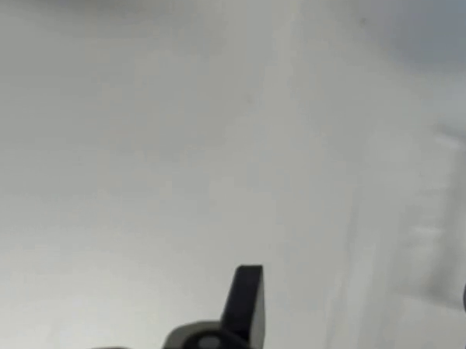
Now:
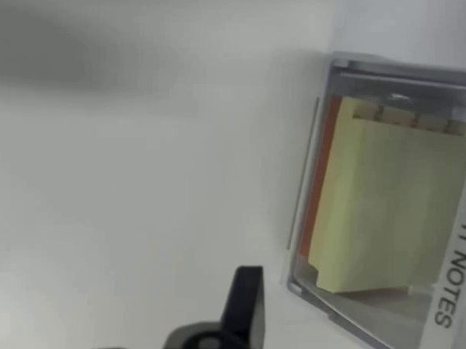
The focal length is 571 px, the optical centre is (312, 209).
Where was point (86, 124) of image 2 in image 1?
[426, 237]
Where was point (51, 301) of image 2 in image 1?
[395, 336]
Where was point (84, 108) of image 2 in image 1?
[426, 228]
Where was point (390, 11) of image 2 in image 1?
out of view
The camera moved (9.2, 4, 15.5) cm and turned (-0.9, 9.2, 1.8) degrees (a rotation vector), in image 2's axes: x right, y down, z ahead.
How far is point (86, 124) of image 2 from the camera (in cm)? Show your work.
In image 1: (426, 237)
Lens distortion: small
Corrected for the turn = (426, 237) rotated by (0.9, -9.2, -1.8) degrees = (333, 225)
Shift in x = 333 - 86 = 247 px
Pixels from centre = 333 - 312 = 21 px
Depth = (focal length · move right - pixels from centre · move ahead) / shift = (571 · 9.2 - 21 · 15.5) / 247 = (5253.2 - 325.5) / 247 = 4927.7 / 247 = 20.0 cm
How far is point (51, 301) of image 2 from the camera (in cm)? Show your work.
In image 1: (395, 336)
Lens distortion: small
Corrected for the turn = (395, 336) rotated by (0.9, -9.2, -1.8) degrees = (306, 324)
Shift in x = 306 - 51 = 255 px
Pixels from centre = 306 - 312 = -6 px
Depth = (focal length · move right - pixels from centre · move ahead) / shift = (571 · 9.2 - (-6) · 15.5) / 255 = (5253.2 - (-93)) / 255 = 5346.2 / 255 = 21.0 cm
